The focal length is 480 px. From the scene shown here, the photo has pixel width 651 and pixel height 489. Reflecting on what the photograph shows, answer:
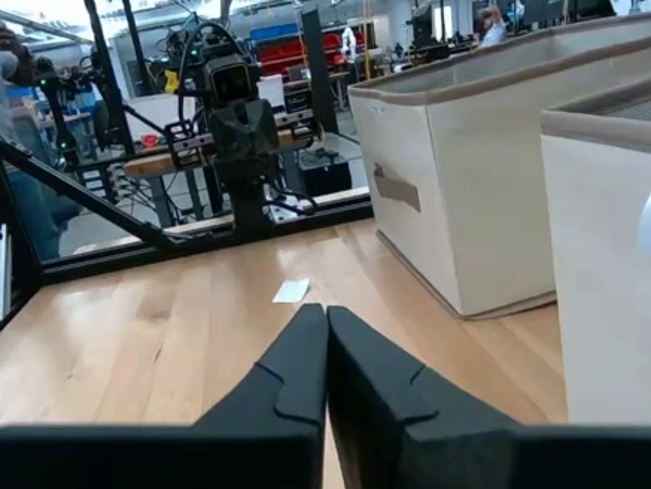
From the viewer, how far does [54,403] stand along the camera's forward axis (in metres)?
0.418

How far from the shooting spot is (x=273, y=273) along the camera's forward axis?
629 mm

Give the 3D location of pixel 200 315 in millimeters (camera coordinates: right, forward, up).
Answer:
(-146, 547, -82)

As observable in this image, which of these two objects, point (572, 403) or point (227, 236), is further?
point (227, 236)

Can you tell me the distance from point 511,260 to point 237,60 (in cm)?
37.5

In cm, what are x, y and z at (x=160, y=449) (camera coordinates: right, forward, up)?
(-1.2, 3.3, -1.5)

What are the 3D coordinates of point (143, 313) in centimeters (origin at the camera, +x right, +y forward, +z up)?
(-22.6, 57.7, -8.6)

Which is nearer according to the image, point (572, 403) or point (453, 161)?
point (572, 403)

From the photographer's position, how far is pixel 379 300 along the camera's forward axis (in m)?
0.510

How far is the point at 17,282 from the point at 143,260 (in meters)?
0.199

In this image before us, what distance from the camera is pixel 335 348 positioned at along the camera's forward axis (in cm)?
9.0

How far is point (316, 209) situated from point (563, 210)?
1.936ft

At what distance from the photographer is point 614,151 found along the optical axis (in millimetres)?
192

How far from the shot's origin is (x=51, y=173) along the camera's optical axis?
29.45 inches

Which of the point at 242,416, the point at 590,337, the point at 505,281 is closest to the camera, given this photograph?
the point at 242,416

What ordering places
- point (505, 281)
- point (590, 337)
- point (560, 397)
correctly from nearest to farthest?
point (590, 337) < point (560, 397) < point (505, 281)

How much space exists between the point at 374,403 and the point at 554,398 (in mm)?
315

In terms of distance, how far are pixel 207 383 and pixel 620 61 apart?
0.418 m

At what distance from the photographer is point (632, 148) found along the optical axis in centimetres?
18.2

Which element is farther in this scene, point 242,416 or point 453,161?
point 453,161

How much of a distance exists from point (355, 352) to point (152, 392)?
0.380 metres

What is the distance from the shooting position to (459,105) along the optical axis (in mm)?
389

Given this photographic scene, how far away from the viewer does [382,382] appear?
0.071m
